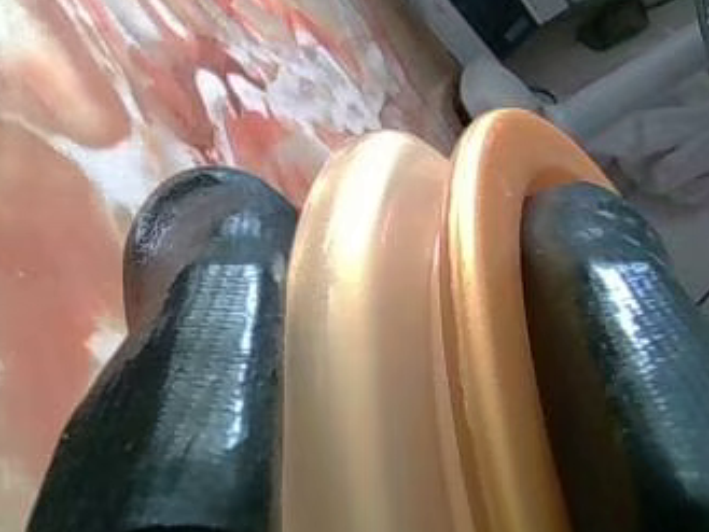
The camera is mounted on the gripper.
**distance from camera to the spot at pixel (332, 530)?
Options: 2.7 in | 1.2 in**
2.7 in

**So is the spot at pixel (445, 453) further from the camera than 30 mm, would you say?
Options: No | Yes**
Yes

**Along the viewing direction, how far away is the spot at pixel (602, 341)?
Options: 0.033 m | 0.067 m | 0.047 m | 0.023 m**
0.067 m

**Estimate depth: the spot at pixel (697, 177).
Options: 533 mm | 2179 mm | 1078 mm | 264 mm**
1078 mm

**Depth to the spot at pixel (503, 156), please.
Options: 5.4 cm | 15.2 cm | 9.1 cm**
9.1 cm

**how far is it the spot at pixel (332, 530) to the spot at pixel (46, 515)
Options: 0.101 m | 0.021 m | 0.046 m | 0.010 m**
0.021 m

